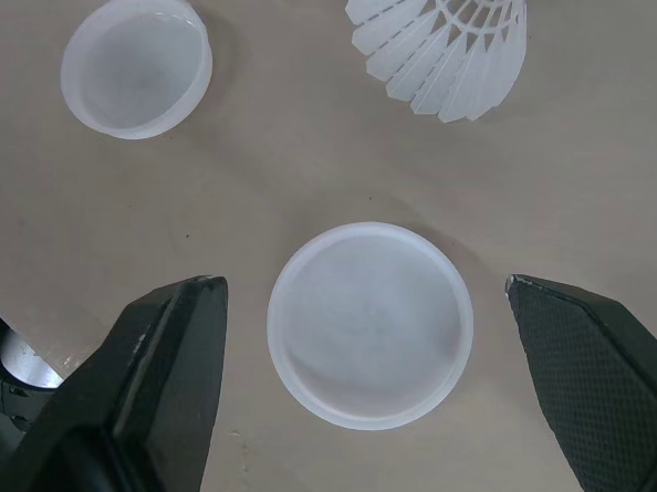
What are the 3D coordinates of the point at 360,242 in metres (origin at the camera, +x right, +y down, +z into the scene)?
(0.010, -0.001, 0.140)

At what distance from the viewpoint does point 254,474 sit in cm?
13.1

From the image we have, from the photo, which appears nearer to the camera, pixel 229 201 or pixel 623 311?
pixel 623 311

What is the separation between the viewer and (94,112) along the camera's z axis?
17.7cm

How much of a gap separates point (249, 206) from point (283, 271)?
33mm

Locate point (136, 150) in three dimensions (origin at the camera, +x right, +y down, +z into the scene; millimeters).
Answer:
(-75, -37, 170)

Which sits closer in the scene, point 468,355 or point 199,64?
point 468,355

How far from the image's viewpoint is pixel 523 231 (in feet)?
0.45

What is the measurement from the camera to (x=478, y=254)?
0.14m

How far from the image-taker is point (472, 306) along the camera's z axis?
0.430 feet

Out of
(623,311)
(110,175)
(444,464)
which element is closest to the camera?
(623,311)

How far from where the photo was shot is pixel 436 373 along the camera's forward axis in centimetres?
12.7

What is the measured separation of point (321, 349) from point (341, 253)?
31 mm

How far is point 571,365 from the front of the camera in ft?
0.25

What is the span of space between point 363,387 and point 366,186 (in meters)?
0.07

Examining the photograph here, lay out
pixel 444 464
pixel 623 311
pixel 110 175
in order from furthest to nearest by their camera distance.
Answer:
pixel 110 175
pixel 444 464
pixel 623 311

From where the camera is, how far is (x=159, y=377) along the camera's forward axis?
0.200 feet

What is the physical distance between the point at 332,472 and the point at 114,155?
5.57 inches

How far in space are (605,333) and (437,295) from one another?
0.213 ft

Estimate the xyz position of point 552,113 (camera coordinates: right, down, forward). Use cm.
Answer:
(7.4, -4.4, 14.2)

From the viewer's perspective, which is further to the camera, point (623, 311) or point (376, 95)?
point (376, 95)

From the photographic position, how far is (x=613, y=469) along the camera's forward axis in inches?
2.59

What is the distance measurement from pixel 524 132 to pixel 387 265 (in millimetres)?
64
